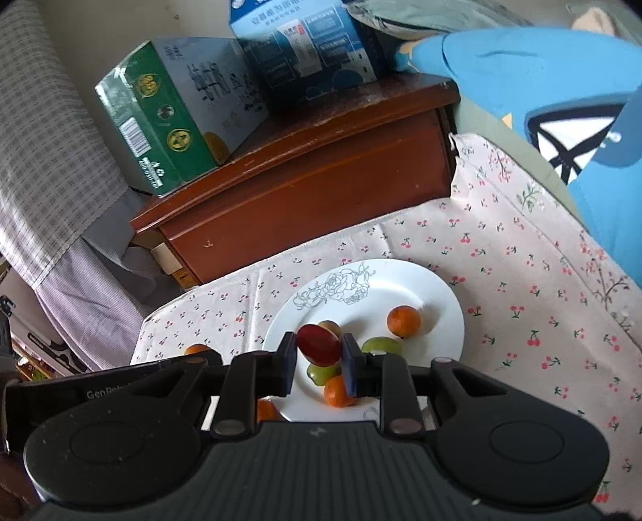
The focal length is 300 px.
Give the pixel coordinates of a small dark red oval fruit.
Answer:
(318, 345)

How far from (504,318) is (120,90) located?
504mm

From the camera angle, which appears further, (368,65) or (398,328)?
(368,65)

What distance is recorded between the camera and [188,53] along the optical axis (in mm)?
302

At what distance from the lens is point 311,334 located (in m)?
0.14

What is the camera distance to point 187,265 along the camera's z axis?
464mm

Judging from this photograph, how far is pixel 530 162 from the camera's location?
0.20m

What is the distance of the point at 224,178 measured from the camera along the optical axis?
351 millimetres

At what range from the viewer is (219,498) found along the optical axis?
0.04m

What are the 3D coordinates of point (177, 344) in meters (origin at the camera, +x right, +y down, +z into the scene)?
(-0.209, 0.111, 0.403)

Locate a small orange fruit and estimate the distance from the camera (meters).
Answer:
(403,321), 0.251 meters

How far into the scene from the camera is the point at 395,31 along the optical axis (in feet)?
1.07

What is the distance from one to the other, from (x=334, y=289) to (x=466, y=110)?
271mm

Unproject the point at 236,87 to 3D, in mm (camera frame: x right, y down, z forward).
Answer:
(-140, -315, 431)

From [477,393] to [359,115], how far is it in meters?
0.32

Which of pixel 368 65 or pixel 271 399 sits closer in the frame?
pixel 271 399

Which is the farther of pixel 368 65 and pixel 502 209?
pixel 368 65

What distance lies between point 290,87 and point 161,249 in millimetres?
428

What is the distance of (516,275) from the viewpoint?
0.26 meters
